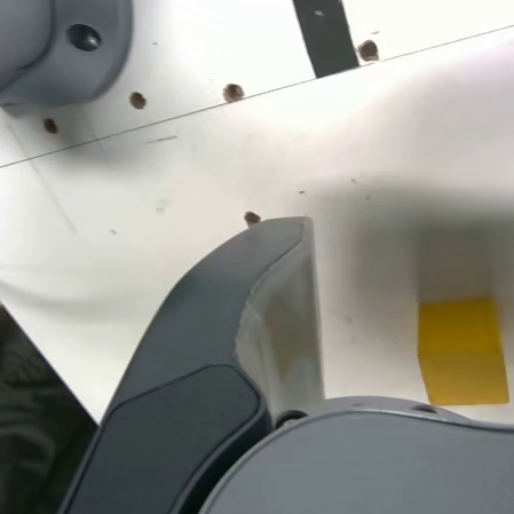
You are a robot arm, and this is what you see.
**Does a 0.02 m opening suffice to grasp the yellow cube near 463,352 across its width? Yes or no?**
no

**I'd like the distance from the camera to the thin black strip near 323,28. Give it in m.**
about 0.185 m

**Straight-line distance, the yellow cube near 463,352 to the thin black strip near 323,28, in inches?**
about 6.4 in

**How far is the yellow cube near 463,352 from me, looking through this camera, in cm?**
about 21.9 cm

